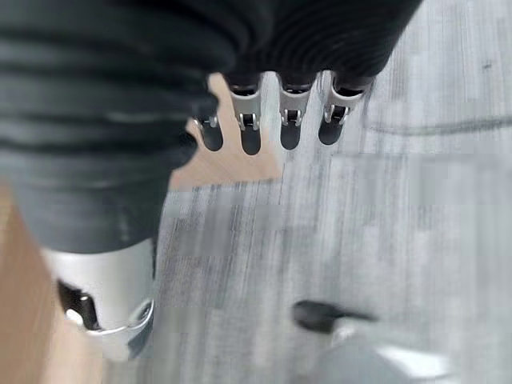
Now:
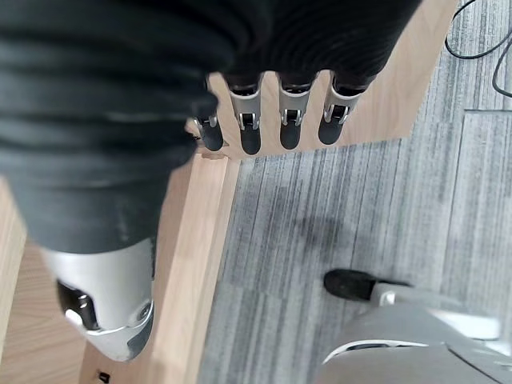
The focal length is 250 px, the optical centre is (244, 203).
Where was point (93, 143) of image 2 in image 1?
on the gripper
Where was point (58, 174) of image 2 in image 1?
on the gripper
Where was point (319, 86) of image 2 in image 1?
hidden
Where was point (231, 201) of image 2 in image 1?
hidden
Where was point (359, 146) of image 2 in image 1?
[247, 180]
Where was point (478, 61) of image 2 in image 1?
hidden
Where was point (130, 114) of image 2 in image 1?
on the gripper
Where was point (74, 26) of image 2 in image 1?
on the gripper
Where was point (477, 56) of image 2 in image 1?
hidden
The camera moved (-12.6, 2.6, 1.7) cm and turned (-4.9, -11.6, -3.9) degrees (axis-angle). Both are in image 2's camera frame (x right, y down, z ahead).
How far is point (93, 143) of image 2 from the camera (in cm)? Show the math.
Same point in image 1: it moves with the camera, so can't triangulate
Depth by eye ~ 4.4 cm
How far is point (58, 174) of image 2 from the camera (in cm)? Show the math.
Same point in image 1: it moves with the camera, so can't triangulate
Depth by eye ~ 4.4 cm
